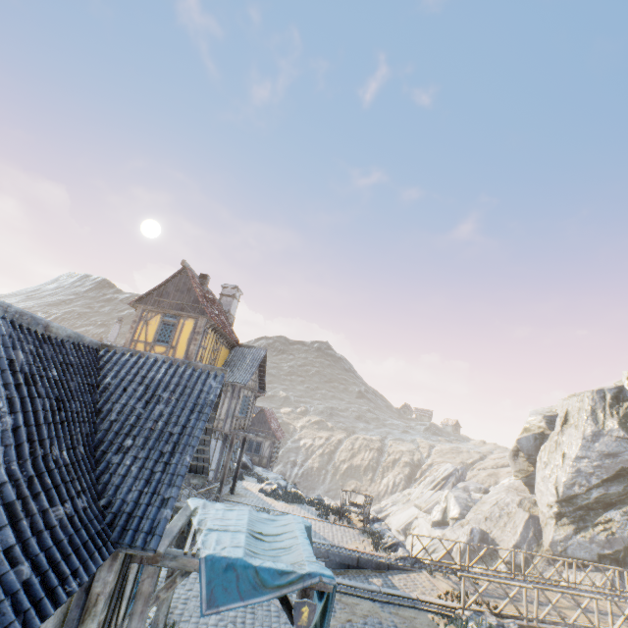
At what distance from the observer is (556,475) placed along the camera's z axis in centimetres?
2809

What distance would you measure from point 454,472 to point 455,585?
37.3 metres

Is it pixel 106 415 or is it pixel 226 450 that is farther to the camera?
pixel 226 450

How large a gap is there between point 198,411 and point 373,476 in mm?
61386

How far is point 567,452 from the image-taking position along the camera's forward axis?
27969 millimetres

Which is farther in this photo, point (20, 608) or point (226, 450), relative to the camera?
point (226, 450)

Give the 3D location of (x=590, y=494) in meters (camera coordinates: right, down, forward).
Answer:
(22.10, 14.41, 25.12)

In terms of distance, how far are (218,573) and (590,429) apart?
33.3 metres

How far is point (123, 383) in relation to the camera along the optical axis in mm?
6934

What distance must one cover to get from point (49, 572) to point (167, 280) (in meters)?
16.8

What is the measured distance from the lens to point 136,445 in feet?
19.3

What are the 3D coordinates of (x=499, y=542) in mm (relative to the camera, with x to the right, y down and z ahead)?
(18404, 22580, 31078)

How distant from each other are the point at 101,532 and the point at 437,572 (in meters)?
16.2

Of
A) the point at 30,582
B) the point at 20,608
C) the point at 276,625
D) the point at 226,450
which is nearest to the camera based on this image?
the point at 20,608

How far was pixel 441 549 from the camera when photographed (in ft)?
111

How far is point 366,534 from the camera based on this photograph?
60.4 feet

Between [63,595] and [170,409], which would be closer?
[63,595]

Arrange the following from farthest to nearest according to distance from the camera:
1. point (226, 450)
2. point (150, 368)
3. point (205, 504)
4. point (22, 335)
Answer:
point (226, 450)
point (205, 504)
point (150, 368)
point (22, 335)

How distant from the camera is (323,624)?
5887 millimetres

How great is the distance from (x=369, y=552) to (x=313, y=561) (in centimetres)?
1197

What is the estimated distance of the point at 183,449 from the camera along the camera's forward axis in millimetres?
6051

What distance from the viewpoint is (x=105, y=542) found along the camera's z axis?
175 inches

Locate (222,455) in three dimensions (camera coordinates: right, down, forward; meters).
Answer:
(-5.78, 8.93, 19.77)
